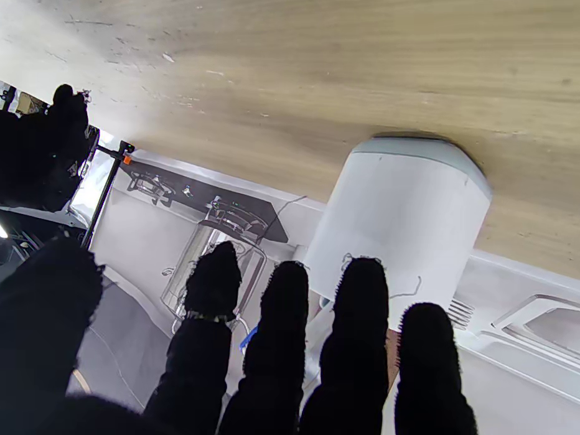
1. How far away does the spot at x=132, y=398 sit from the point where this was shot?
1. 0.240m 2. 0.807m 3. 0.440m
2
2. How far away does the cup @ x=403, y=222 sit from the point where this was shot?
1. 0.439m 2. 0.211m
2
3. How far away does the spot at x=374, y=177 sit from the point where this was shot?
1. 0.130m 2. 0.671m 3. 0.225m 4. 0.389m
3
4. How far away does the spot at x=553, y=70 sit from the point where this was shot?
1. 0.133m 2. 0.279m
1
